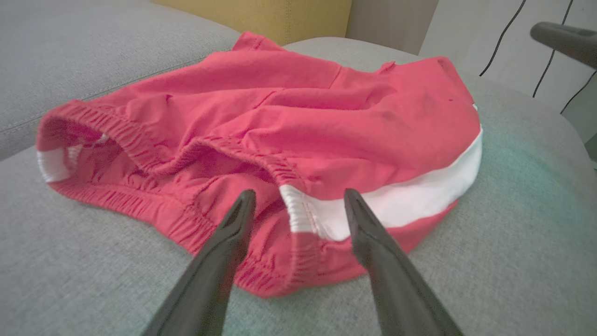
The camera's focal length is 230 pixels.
Q: In this picture, how far from the camera is the point at <532, 179> (mm)? A rough figure will do. Spell it out.
A: one hundred ninety-eight millimetres
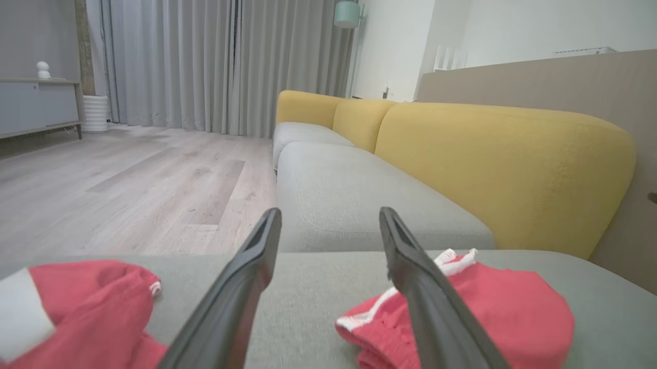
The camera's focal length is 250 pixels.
Q: In this picture, how far from the camera is the point at <158, 142> (mm)? A rough figure will do. Spell it out.
A: two thousand four hundred six millimetres
